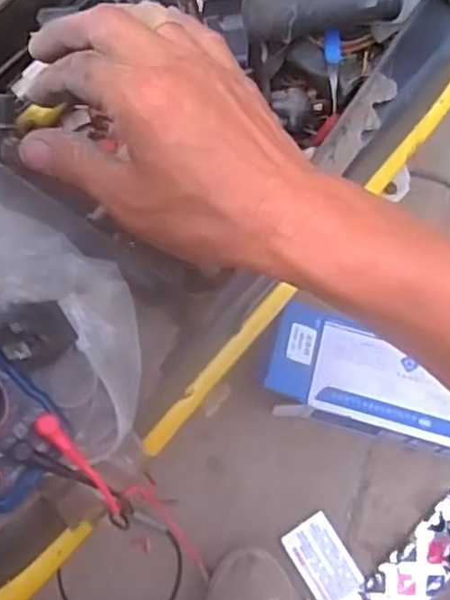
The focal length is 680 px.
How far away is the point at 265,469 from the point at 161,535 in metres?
0.13

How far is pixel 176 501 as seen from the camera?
744 millimetres

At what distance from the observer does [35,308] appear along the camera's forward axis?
37.4 cm

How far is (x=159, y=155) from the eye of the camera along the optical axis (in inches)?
11.08

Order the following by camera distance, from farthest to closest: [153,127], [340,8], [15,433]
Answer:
1. [340,8]
2. [15,433]
3. [153,127]

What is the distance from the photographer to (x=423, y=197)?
854mm

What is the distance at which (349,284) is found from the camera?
0.28m

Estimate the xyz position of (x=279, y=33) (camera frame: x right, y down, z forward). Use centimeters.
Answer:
(3.4, -16.7, 41.6)

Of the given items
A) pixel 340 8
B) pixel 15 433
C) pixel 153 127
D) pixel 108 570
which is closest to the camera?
pixel 153 127

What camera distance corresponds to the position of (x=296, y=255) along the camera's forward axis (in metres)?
0.29

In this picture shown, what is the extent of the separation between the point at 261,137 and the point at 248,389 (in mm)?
504

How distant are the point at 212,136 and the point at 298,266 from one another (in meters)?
0.07

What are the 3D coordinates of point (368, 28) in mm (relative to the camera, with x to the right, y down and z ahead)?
(99, -187, 460)

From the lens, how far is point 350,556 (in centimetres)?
74.5

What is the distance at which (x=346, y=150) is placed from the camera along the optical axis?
0.49 metres

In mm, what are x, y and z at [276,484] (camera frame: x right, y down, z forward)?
(55, 199, 759)

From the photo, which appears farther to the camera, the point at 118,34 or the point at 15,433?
the point at 15,433

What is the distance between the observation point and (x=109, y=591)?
0.71m

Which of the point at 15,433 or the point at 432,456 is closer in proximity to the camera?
the point at 15,433

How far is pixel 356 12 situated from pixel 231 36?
3.46 inches

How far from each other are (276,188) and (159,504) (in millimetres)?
528

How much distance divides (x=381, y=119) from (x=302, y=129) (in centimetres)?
10.3

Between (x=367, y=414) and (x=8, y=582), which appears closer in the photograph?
(x=8, y=582)
